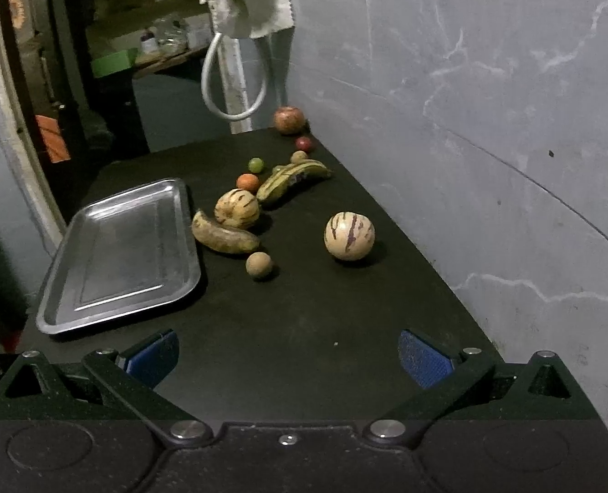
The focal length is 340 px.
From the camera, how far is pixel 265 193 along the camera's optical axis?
0.43 m

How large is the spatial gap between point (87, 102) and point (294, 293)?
6.642 ft

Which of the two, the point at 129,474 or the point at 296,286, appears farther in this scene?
the point at 296,286

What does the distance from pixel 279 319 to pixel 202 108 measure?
1.18m

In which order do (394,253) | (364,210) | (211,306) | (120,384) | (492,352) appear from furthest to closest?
1. (364,210)
2. (394,253)
3. (211,306)
4. (492,352)
5. (120,384)

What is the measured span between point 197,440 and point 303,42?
0.67m

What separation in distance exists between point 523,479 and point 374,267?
314 mm

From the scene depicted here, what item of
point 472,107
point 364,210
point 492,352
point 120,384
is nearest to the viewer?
point 120,384

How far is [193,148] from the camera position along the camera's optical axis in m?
0.68

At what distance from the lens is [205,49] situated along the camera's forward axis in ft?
3.74

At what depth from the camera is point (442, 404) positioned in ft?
0.21

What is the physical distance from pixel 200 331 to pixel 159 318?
50mm

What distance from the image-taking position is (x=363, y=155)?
46.1 cm

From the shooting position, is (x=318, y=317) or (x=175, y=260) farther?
(x=175, y=260)

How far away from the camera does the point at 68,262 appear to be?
1.276 ft

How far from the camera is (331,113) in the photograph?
1.779 feet

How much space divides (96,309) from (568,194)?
0.43m

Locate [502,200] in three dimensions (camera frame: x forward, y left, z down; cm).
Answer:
(22.4, -14.9, -3.4)

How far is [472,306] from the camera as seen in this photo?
28.7cm

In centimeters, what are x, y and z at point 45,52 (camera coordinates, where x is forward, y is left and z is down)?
(107.2, 121.9, -94.0)

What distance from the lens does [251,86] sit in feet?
2.93

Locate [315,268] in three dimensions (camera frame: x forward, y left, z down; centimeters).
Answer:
(35.3, -1.2, 2.2)

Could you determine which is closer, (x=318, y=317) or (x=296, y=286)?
(x=318, y=317)
